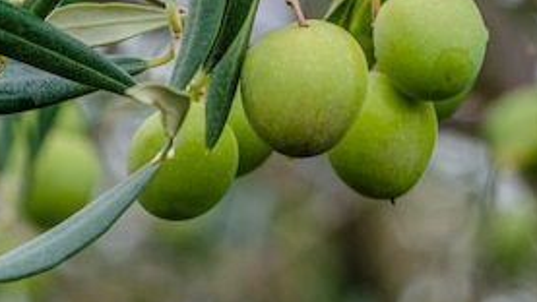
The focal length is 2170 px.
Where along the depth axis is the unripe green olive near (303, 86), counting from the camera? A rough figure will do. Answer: 344mm
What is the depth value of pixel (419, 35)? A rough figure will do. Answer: 357mm
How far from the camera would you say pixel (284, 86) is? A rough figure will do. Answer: 345mm
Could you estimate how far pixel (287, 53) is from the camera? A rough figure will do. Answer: 349mm
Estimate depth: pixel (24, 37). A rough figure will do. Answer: 340mm
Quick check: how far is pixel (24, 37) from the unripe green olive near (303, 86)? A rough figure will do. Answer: 45mm
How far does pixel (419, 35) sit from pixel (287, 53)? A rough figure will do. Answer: 23mm
